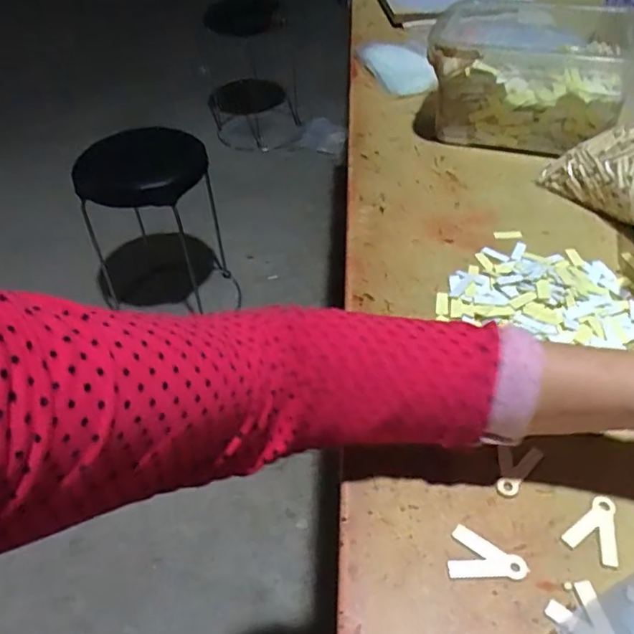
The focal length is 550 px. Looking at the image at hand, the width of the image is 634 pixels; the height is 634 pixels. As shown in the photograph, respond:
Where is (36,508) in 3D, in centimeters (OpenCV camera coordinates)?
(-11.7, 7.9, 22.9)

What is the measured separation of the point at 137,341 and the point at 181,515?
919 mm

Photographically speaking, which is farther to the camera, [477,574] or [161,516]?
[161,516]

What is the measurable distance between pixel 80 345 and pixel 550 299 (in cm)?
39.0

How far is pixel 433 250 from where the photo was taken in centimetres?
54.2

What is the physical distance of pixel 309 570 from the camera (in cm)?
101.5

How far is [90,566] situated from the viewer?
3.226 ft

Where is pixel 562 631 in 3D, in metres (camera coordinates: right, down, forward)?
(0.137, 0.175, 0.307)

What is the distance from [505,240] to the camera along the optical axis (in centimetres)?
55.0

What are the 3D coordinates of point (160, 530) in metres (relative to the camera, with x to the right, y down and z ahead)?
(-0.295, 0.401, 1.038)

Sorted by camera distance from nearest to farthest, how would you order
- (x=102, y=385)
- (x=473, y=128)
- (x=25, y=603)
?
(x=102, y=385)
(x=473, y=128)
(x=25, y=603)

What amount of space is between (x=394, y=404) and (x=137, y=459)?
144mm

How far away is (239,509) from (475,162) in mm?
786

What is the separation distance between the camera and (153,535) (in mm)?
1031

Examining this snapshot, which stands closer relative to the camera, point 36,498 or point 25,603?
point 36,498

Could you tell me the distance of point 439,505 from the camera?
363mm

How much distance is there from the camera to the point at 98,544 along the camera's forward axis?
39.51 inches

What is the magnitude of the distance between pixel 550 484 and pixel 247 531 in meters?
0.804

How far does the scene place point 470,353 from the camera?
31.5 cm

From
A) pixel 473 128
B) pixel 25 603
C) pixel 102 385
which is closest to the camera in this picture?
pixel 102 385

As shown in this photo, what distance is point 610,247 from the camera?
20.98 inches

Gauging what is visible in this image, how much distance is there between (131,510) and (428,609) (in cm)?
84.8

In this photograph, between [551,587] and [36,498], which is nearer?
[36,498]
